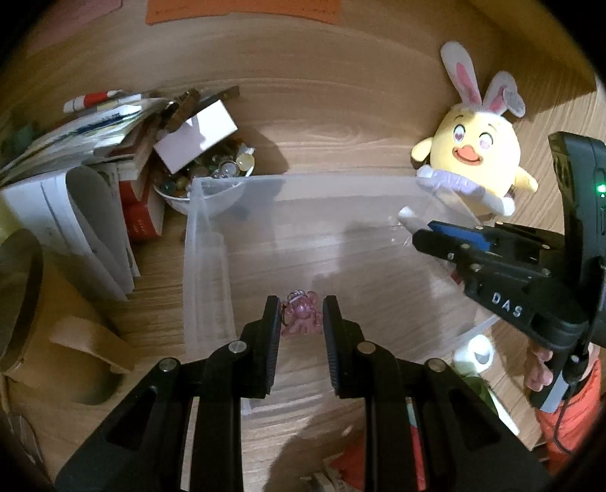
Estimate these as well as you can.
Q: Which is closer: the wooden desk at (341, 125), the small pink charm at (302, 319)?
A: the small pink charm
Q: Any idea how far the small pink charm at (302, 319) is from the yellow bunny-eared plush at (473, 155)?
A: about 32 cm
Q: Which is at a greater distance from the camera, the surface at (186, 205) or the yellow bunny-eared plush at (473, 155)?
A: the yellow bunny-eared plush at (473, 155)
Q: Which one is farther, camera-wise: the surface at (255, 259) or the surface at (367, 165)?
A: the surface at (367, 165)
